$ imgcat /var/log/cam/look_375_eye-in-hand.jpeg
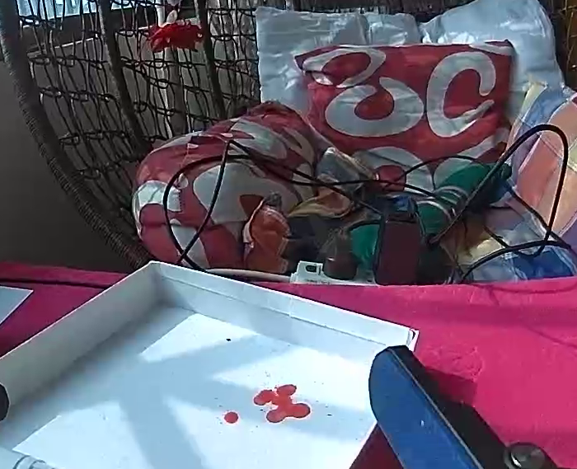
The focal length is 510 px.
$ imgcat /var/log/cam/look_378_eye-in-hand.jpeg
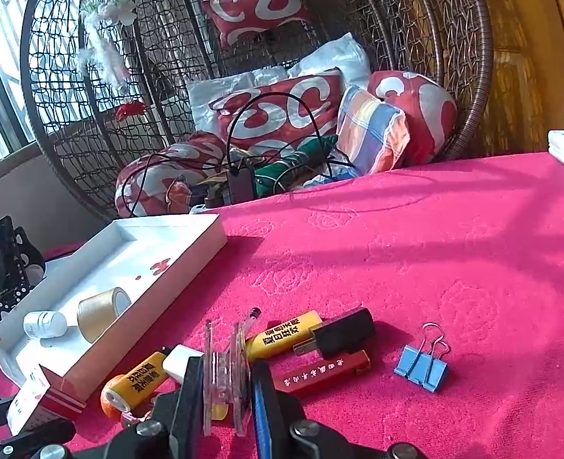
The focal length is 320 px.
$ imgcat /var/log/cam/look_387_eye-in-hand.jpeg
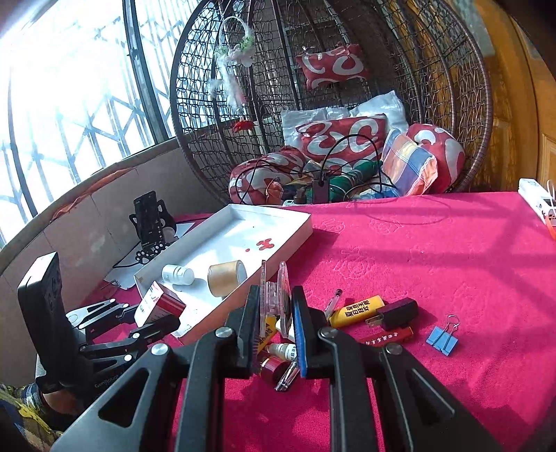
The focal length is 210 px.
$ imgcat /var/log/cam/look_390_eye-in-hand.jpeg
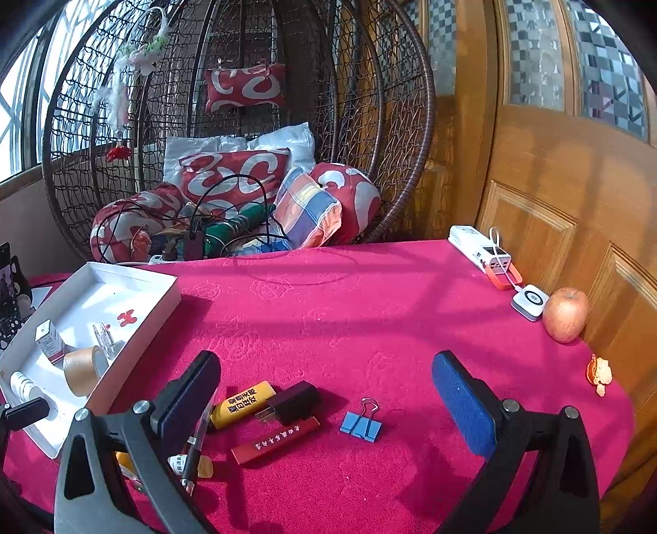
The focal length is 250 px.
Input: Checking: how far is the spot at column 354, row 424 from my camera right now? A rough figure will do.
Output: Roughly 19 centimetres.
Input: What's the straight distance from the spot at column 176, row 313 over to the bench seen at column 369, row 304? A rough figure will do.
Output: Roughly 27 centimetres.
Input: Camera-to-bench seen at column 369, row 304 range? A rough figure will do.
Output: Roughly 35 centimetres.
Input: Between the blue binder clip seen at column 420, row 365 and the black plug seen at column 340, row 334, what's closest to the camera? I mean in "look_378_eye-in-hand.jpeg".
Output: The blue binder clip.
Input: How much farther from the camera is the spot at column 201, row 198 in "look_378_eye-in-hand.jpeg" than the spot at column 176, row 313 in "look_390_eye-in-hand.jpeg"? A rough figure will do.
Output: 31 centimetres.
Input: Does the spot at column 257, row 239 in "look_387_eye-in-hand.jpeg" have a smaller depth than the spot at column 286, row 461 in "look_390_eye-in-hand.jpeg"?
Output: No.
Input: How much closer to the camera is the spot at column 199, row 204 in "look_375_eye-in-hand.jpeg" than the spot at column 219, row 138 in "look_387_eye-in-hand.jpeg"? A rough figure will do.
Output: 24 centimetres.
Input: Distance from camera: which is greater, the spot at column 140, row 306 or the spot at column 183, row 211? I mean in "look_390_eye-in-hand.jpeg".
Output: The spot at column 183, row 211.
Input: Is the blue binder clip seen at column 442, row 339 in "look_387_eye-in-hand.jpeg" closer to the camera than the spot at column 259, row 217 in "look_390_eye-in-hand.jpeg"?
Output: Yes.
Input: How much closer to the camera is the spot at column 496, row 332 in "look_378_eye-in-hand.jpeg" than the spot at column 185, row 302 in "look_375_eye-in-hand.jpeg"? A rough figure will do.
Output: 26 centimetres.
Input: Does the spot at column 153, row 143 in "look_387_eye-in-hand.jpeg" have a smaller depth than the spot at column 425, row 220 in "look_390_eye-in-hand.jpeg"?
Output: No.
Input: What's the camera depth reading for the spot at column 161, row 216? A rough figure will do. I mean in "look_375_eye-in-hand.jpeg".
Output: Roughly 52 centimetres.
